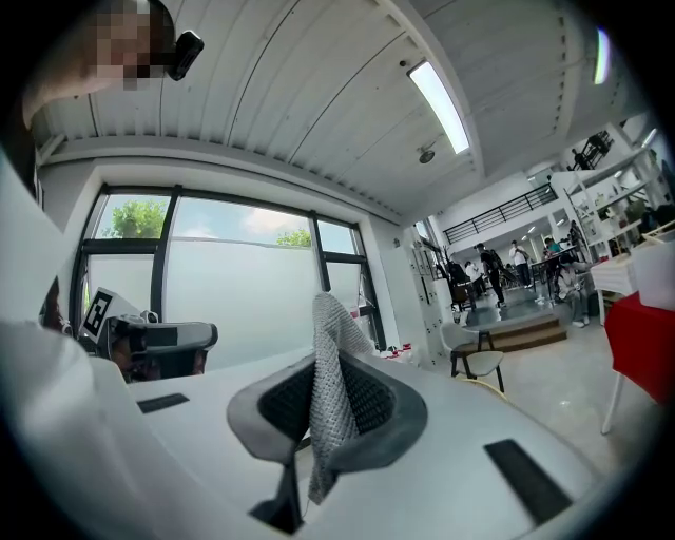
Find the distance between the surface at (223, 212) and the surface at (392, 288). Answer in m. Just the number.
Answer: 2.41
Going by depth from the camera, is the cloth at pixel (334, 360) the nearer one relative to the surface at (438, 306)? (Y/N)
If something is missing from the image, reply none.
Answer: Y
